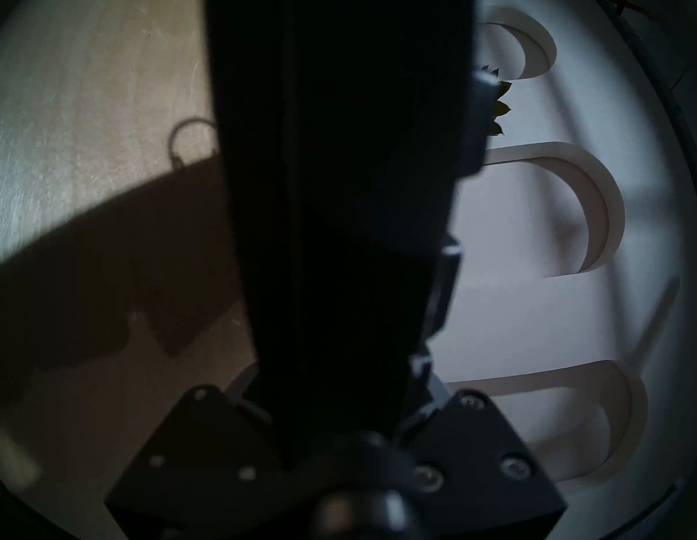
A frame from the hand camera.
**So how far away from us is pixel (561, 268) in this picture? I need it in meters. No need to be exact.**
1.60 meters

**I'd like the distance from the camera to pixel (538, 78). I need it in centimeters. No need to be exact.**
156 centimeters

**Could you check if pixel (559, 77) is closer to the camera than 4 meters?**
yes

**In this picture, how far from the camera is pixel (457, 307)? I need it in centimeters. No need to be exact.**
153 centimeters

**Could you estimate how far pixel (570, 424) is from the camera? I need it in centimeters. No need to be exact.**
147 centimeters

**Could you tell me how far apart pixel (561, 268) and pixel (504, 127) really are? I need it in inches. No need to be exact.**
36 inches

